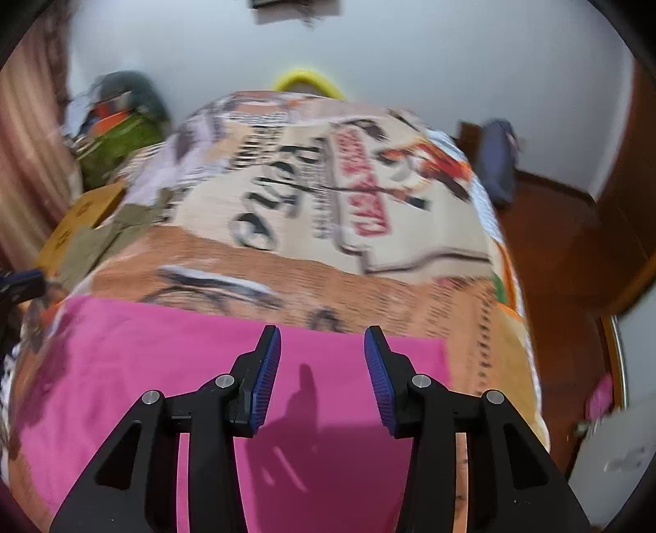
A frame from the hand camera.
Question: Which lies at the greater depth: the surface at (125, 283) or the surface at (128, 240)? Answer in a sentence.
Answer: When the surface at (125, 283) and the surface at (128, 240) are compared by camera distance, the farther is the surface at (128, 240).

Question: Quick one: the surface at (133, 221) or the surface at (192, 140), which is farther out from the camera? Answer in a sentence.
Answer: Between the surface at (192, 140) and the surface at (133, 221), the greater distance from the camera belongs to the surface at (192, 140).

Question: Measure the straight-line distance from the surface at (192, 140) to the surface at (128, 240). Answer in a sentence.
Answer: A straight line from the surface at (192, 140) to the surface at (128, 240) would be 26.7 cm long.

